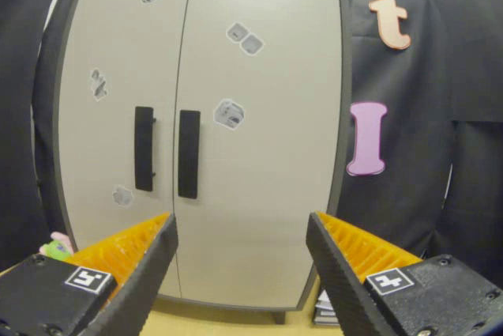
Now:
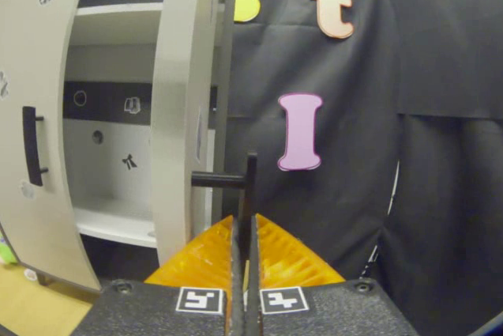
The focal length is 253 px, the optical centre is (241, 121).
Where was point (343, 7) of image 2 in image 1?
[400, 19]
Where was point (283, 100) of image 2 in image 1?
[352, 109]
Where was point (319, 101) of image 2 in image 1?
[384, 109]
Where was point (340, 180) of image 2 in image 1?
[400, 184]
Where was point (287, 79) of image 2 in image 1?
[355, 88]
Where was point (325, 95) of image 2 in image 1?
[389, 103]
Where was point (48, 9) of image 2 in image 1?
[154, 8]
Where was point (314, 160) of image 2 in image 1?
[379, 166]
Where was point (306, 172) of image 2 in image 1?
[371, 177]
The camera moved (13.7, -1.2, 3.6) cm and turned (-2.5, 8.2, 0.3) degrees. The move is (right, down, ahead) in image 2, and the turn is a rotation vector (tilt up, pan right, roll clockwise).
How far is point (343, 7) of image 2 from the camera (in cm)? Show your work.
Match in image 1: (400, 19)
Lens distortion: too large to triangulate
Depth ≈ 89.4 cm
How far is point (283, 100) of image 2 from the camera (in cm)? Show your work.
Match in image 1: (352, 109)
Lens distortion: too large to triangulate
Depth ≈ 91.1 cm
